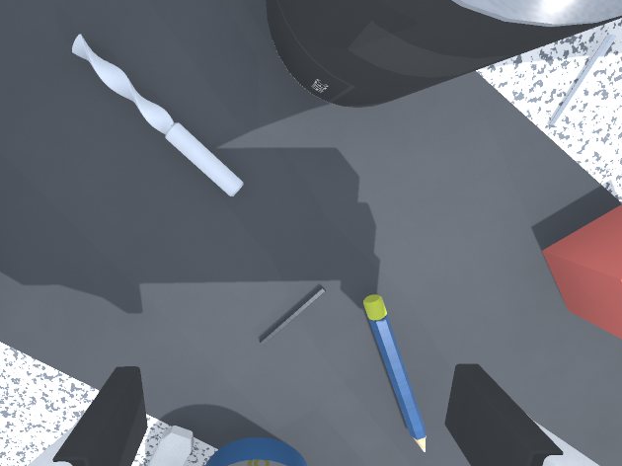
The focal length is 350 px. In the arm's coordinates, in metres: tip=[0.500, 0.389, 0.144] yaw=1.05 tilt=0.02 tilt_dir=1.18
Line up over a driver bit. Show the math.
Driver bit: at (292, 315)
Going straight down, the gripper lands at: (286, 320)
Error right in the picture ≈ 0.003 m
Error up in the picture ≈ 0.003 m
Picture right, in the arm's axes = (cos(yaw), sin(yaw)) = (cos(1.05), sin(1.05)) = (0.498, 0.867)
Picture up, in the arm's axes = (-sin(yaw), cos(yaw)) = (-0.867, 0.498)
Move = error right * picture right + error up * picture up = 0.003 * (0.498, 0.867) + 0.003 * (-0.867, 0.498) = (-0.001, 0.004) m
New position = tip + move = (0.500, 0.389) + (-0.001, 0.004) = (0.499, 0.393) m
Length of the move = sqrt((-0.001)^2 + 0.004^2) = 0.004 m
Lined up before moving (within 0.02 m)? 0.004 < 0.02, so yes
